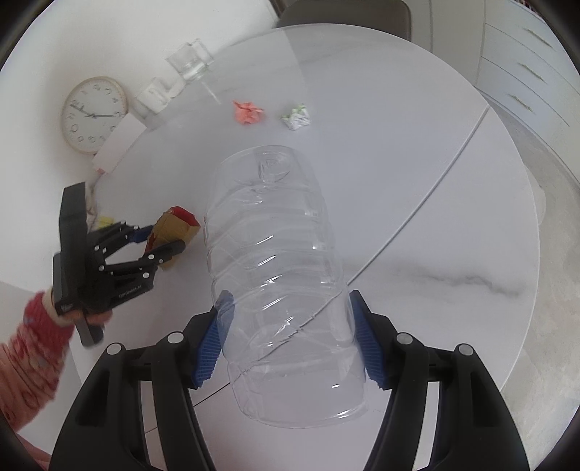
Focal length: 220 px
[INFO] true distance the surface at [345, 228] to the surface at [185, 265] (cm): 20.7
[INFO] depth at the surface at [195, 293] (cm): 25.5
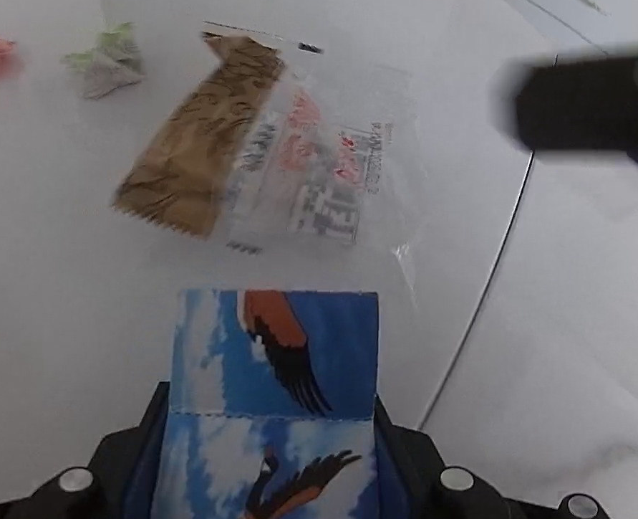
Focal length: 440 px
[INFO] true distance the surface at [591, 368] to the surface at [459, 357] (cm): 7.3
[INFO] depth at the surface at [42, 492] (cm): 5.9
